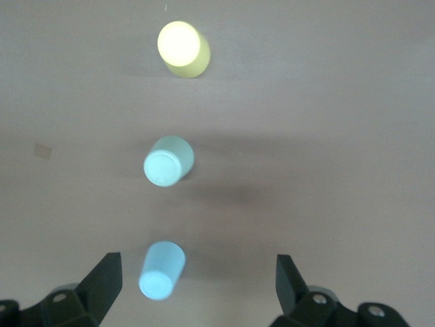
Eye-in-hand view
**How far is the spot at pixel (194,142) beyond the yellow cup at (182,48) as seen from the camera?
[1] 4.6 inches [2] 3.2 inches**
1

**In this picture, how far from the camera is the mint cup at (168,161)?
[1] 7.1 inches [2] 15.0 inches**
2

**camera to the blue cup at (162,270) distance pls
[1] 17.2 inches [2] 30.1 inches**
1

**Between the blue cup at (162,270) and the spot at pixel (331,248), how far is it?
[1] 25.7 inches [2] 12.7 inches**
2

